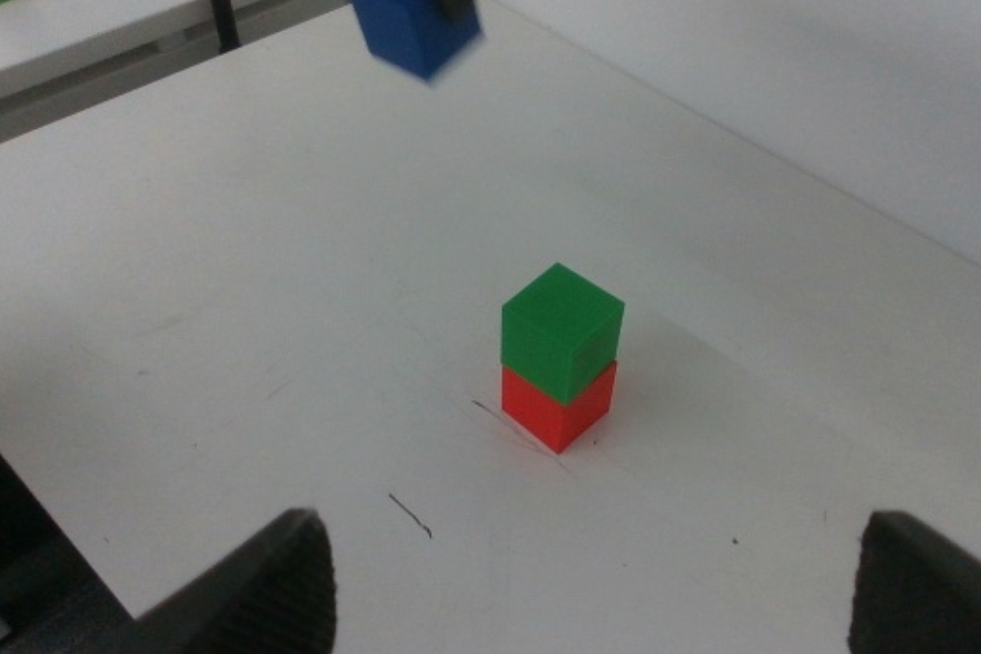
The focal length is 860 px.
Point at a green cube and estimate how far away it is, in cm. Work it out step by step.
Location: (563, 315)
Endpoints: (511, 297), (608, 365)
Size in the image = sqrt((608 - 511)**2 + (365 - 297)**2) = 118 px
Actual size ~ 7.0 cm
Distance from the camera = focal length * actual size / size in the image = 860 * 7.0 / 118 = 51.0 cm
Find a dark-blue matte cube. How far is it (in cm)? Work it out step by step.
Location: (415, 31)
Endpoints: (365, 37), (474, 37)
Size in the image = 474 - 365 = 109 px
Actual size ~ 5.9 cm
Distance from the camera = focal length * actual size / size in the image = 860 * 5.9 / 109 = 46.6 cm
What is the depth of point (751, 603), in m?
0.476
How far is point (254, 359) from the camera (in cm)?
56.8
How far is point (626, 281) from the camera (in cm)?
64.1
